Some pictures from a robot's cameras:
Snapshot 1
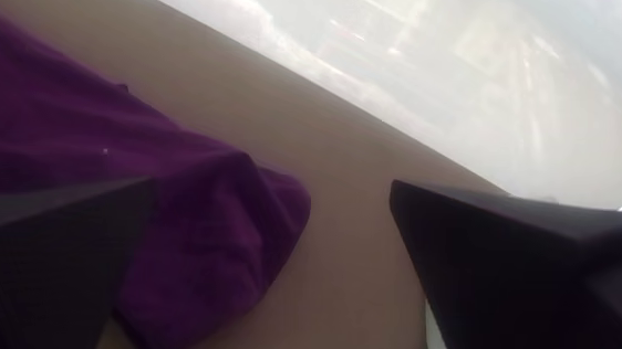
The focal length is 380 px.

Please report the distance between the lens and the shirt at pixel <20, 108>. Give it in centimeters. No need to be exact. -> Estimated at 23cm.
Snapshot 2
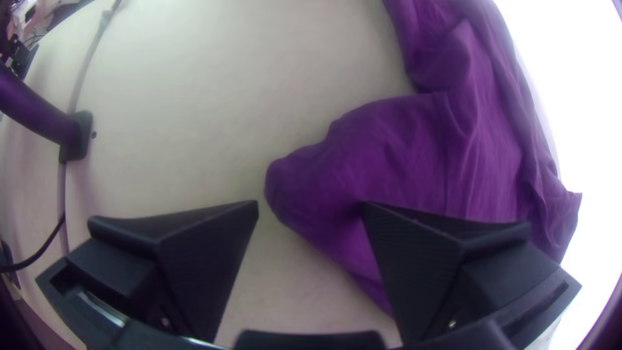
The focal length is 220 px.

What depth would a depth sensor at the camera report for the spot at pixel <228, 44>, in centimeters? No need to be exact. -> About 17cm from the camera.
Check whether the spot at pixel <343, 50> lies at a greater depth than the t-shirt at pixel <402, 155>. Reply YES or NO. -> YES
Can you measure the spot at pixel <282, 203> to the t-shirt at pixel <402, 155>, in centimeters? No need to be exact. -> It comes to 6cm.
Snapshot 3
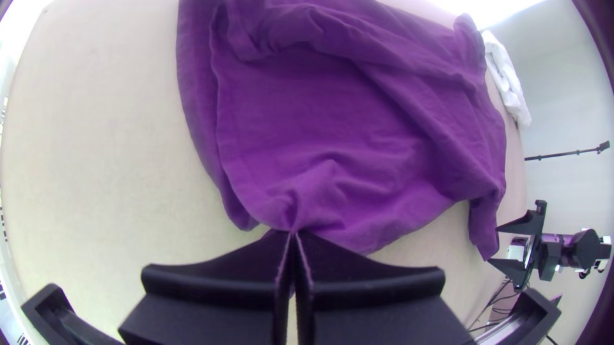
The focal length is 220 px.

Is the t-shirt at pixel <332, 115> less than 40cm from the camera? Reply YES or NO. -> YES
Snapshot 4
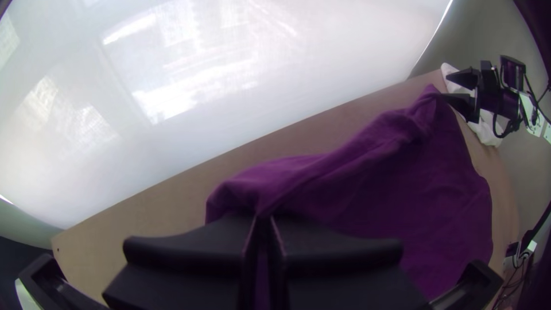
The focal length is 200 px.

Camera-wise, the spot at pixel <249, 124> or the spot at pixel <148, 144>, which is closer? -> Closer: the spot at pixel <148, 144>
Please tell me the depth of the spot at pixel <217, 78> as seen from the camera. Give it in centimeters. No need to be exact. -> The depth is 44cm.
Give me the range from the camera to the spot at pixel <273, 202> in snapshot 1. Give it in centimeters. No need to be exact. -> Roughly 29cm.
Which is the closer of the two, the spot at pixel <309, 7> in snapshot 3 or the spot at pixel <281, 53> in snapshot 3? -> The nearer one is the spot at pixel <309, 7> in snapshot 3.
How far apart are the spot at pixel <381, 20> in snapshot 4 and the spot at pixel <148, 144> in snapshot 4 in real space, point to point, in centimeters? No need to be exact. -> Somewhere around 82cm.
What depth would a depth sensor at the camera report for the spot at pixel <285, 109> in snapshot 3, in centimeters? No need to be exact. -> That's 17cm.
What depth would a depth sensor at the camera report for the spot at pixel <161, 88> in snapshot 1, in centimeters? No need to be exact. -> Roughly 35cm.
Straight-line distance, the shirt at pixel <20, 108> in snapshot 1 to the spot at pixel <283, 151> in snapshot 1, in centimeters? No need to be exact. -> They're about 24cm apart.
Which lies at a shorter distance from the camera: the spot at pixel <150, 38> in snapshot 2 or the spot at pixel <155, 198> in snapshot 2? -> I'd say the spot at pixel <155, 198> in snapshot 2.
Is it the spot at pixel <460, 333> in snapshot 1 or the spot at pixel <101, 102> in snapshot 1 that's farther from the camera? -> Farther: the spot at pixel <101, 102> in snapshot 1
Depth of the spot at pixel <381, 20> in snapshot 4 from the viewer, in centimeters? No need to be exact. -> It's about 44cm away.
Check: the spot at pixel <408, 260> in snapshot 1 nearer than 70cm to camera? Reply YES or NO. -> YES
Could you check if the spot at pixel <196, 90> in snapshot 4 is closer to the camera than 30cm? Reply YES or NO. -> NO
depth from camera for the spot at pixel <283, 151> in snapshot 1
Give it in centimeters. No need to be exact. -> It's roughly 36cm from the lens.
